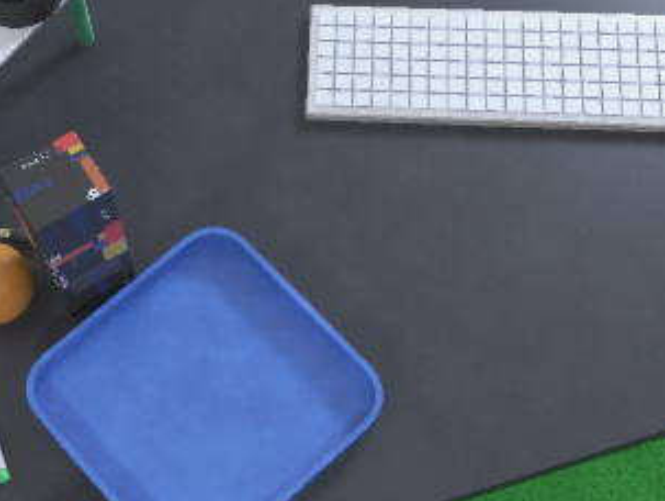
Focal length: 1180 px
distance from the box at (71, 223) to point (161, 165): 9.5 in
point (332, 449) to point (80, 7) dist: 19.9 in
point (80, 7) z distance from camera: 46.5 in
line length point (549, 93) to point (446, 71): 4.1 in
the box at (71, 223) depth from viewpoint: 37.9 in
